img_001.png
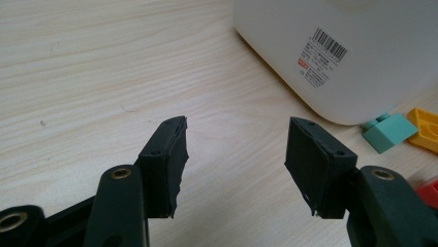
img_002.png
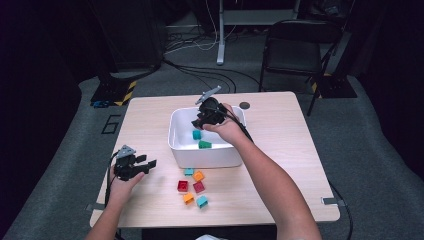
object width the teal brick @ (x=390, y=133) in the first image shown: 1.9 centimetres
